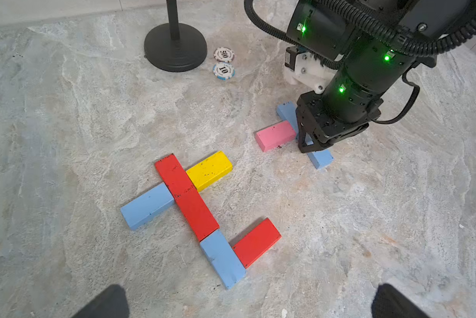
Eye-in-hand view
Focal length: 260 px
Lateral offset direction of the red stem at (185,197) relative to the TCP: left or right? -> left
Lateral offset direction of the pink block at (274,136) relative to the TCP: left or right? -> right
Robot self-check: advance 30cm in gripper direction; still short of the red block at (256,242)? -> no
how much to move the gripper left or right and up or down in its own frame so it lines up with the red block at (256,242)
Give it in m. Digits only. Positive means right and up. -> 0.007, -0.161
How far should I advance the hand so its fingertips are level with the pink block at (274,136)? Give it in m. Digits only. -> 0.306
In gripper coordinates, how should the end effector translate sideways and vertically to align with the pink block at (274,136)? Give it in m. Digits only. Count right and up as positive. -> 0.036, -0.085
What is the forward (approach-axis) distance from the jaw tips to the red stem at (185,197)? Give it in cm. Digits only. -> 21.1
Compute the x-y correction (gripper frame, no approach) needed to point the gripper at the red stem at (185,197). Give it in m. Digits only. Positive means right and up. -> -0.086, -0.123
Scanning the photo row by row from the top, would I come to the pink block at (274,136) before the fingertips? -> yes
